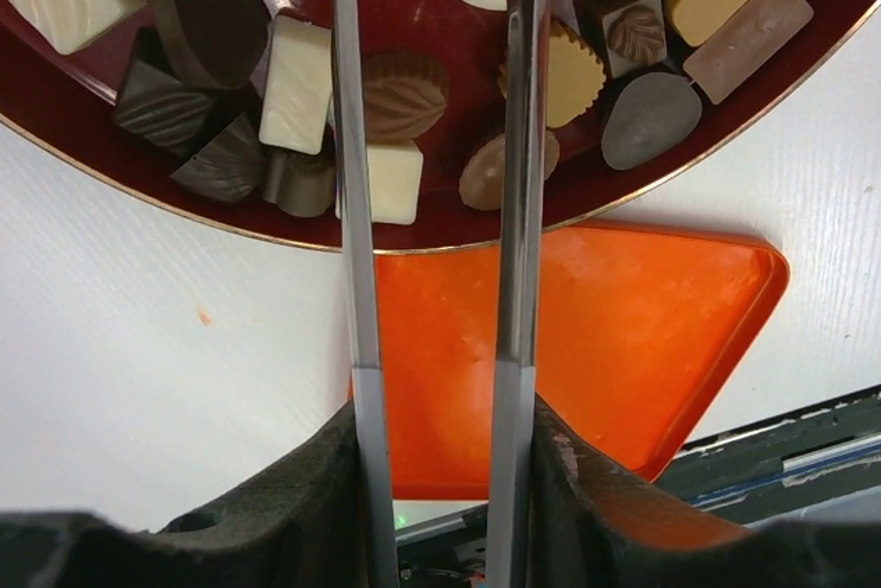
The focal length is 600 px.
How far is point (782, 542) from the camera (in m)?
0.03
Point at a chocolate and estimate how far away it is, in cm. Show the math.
Location: (209, 14)
Edges: (162, 36), (267, 36)
Apparent size = 267 - 162 = 105 px
Real size: about 2.8 cm
Distance from the camera = focal length * real size / apparent size = 600 * 2.8 / 105 = 16.0 cm
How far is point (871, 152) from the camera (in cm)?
23.9
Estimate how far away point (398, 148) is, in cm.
19.1
